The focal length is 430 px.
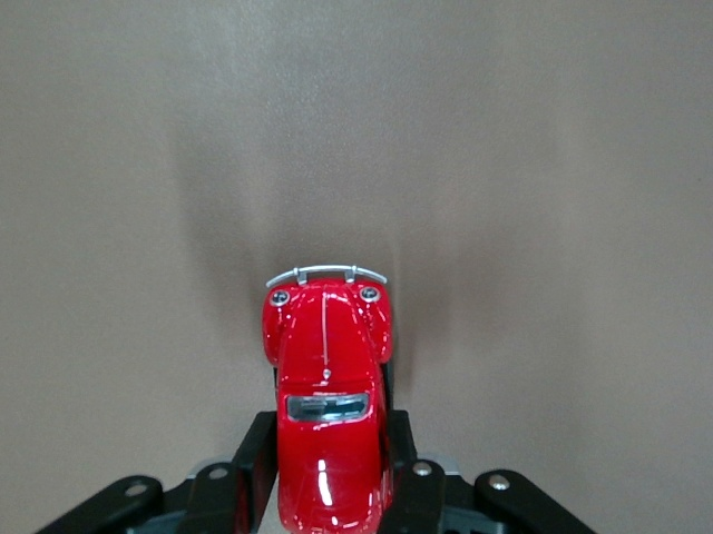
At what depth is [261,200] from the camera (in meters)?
0.156

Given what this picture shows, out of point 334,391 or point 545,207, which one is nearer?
point 334,391

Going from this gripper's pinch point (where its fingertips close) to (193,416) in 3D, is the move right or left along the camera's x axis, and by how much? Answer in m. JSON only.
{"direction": "left", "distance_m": 0.055}

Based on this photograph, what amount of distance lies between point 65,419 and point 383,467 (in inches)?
4.99

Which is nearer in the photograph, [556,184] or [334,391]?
[334,391]

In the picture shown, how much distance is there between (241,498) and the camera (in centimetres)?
11.1

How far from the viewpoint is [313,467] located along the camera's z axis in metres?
0.133

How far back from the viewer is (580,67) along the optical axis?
150 millimetres

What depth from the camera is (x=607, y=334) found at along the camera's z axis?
16.6 centimetres

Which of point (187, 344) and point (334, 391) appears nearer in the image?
point (334, 391)

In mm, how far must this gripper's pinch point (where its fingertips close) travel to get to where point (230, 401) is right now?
42

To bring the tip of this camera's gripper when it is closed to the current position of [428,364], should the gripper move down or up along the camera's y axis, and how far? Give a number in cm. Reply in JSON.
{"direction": "up", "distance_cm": 2.7}

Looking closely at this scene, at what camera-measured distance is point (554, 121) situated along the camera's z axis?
6.02 inches

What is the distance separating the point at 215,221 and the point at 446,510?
118 millimetres

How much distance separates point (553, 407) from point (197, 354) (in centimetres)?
14.1

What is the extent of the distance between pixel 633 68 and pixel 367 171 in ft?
0.329

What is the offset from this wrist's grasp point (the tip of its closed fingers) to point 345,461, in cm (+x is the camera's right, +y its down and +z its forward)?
(0.6, -0.3, -3.0)

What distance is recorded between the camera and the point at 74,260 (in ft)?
0.519

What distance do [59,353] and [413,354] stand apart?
0.136 metres

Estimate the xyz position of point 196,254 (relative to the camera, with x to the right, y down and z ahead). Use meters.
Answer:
(-0.060, -0.006, 0.158)

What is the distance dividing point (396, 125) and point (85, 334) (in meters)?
0.140

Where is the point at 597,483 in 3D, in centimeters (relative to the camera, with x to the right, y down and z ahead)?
(9.8, 8.7, 17.6)

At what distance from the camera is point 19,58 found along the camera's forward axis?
14.7cm

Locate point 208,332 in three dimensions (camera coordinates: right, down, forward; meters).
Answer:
(-0.057, 0.023, 0.163)

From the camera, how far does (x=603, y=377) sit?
16.9 centimetres
